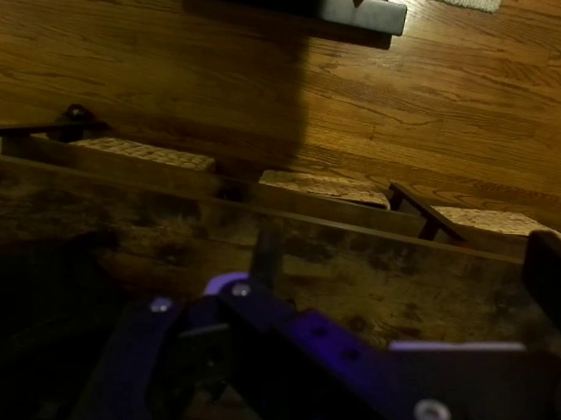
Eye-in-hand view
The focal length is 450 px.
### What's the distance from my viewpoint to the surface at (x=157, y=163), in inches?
about 36.6 in

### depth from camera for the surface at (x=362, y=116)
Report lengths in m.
about 1.334 m

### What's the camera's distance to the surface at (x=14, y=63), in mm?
about 1352 mm

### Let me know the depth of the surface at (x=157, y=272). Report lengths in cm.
about 62.1 cm

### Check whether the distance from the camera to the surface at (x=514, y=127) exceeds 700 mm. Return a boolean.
true

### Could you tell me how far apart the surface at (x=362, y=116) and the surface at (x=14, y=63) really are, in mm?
about 1004 mm

